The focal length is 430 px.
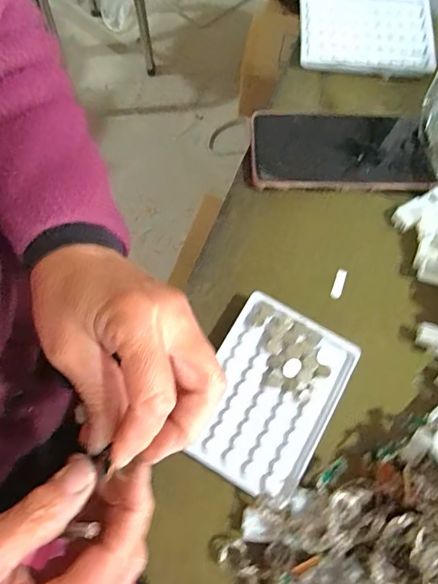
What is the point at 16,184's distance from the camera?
248mm

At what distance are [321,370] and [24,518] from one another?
8.43 inches

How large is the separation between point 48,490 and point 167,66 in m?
1.393

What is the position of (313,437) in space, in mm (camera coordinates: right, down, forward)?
(69, 106, 316)

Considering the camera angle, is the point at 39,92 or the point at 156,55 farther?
the point at 156,55

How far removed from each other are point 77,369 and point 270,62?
117.1 centimetres

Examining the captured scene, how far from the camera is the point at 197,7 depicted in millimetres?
1421

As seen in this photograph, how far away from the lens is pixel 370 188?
39.0 cm

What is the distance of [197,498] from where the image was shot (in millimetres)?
327

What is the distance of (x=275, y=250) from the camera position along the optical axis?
380 millimetres

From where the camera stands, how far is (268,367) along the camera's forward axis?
329 millimetres

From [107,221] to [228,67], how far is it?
1.192m

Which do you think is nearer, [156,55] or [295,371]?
[295,371]

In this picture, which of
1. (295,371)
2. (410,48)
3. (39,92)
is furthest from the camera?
(410,48)

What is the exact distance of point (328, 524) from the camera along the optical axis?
10.74 inches

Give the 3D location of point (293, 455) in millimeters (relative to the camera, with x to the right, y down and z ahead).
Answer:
(54, 117, 312)

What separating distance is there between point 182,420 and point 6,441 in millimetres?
225

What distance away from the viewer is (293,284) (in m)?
0.370

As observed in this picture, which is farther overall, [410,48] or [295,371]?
[410,48]

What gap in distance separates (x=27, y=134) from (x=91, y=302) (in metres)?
0.124

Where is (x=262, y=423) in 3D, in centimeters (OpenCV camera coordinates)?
(3.2, 9.7, 31.7)

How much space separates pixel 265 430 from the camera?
1.032 ft

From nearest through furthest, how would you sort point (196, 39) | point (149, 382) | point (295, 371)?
point (149, 382) < point (295, 371) < point (196, 39)
